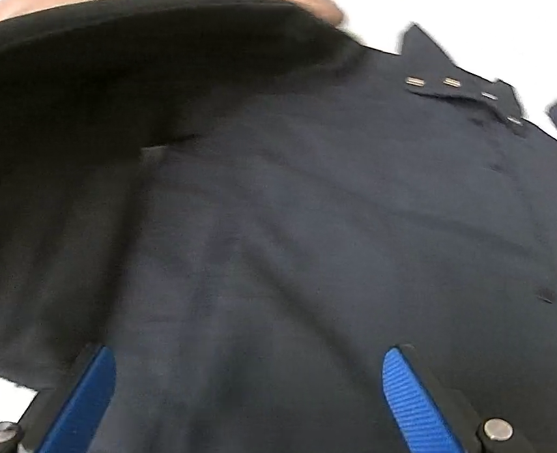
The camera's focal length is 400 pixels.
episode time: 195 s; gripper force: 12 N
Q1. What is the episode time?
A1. 195 seconds

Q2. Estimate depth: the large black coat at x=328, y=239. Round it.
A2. I'd say 23 cm.

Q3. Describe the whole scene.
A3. A dark garment with a collar fills most of the view, lying against a white background. Small metallic fittings show on the collar, and part of a hand is visible at the top. Two blue-padded gripper fingers reach in from the bottom.

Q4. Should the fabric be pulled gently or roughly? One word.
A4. Gently

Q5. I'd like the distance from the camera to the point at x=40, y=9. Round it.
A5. Roughly 35 cm.

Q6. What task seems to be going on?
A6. A gripper seems to be handling or arranging a piece of clothing.

